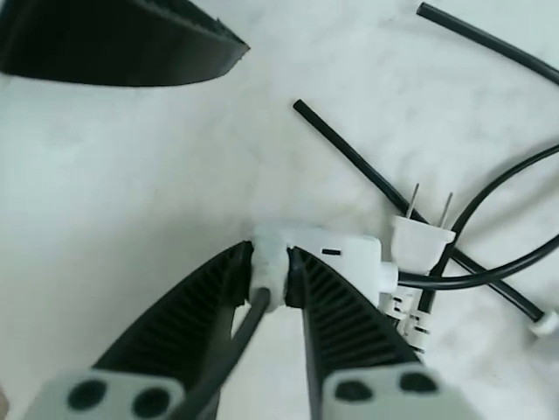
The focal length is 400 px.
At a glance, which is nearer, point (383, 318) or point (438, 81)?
point (383, 318)

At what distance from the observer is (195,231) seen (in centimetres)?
15.7

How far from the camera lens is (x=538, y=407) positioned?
0.156m

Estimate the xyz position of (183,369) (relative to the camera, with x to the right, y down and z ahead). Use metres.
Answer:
(-0.019, 0.035, 0.083)

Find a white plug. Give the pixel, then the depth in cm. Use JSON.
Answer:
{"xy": [265, 281], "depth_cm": 12.0}

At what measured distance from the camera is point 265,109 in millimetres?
163

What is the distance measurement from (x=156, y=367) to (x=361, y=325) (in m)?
0.048

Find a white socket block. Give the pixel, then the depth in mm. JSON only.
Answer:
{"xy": [349, 254], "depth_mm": 142}

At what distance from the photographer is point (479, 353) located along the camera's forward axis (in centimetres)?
15.8

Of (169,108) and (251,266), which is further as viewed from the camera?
(169,108)

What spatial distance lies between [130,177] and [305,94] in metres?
0.078

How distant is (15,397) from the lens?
14.6cm

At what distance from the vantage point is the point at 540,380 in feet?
0.517

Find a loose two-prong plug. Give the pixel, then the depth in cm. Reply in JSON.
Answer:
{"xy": [422, 241], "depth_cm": 15.6}

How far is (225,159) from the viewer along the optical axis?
160 mm

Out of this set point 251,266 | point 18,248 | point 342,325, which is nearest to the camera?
point 342,325

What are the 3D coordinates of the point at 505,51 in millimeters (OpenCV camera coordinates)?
(98, -65, 169)

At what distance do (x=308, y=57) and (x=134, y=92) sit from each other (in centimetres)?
7.3

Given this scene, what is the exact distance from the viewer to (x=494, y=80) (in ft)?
0.559

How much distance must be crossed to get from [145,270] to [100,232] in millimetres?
23
